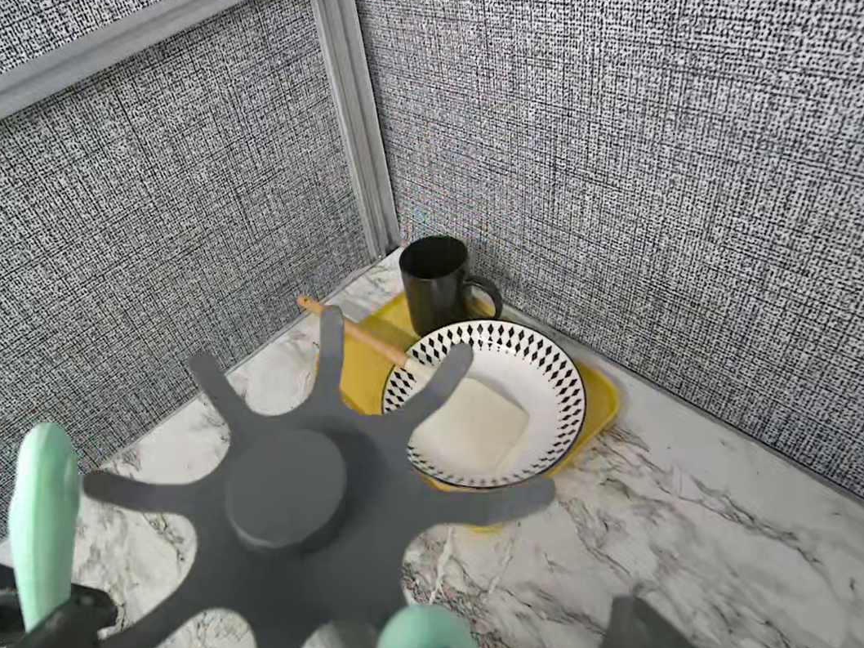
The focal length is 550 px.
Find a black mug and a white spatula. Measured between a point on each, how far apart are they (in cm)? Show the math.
Black mug: at (434, 261), depth ≈ 69.6 cm
White spatula: at (472, 431), depth ≈ 59.3 cm
Difference in the image plane ≈ 18.4 cm
Depth difference = 69.6 − 59.3 = 10.3 cm
Straight-line distance = √(difference in the image plane² + depth difference²) = √(18.4² + 10.3²) = 21.1 cm
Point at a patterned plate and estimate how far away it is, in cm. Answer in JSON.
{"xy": [521, 363], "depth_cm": 62.6}
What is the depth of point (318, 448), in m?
0.123
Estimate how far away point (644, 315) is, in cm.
57.7
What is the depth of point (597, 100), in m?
0.502
